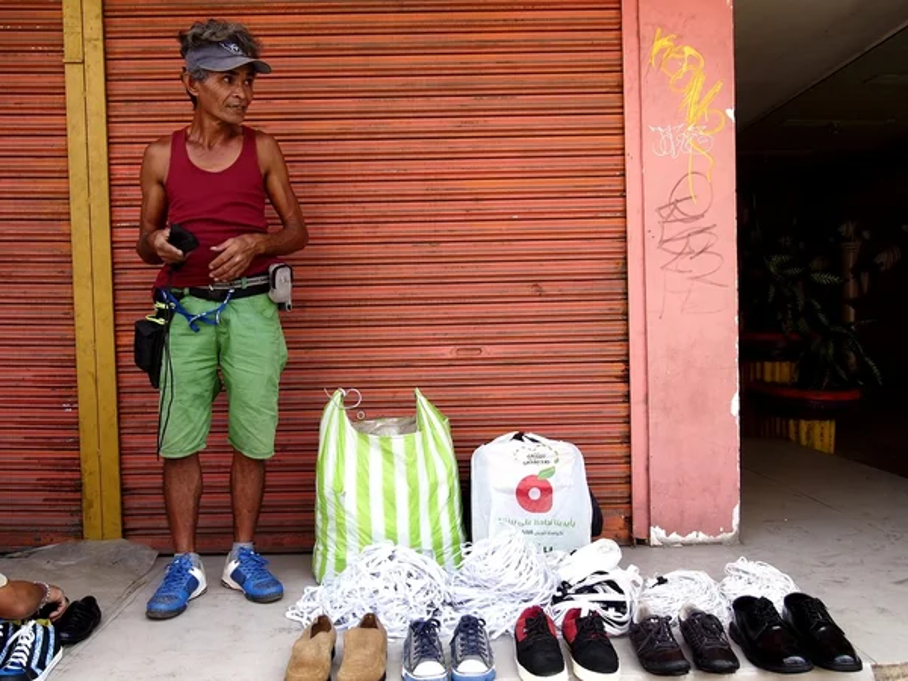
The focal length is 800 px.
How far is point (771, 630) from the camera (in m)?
2.445
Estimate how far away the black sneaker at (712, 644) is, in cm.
244.3
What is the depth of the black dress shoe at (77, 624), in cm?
272.1
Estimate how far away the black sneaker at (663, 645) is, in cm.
243.5
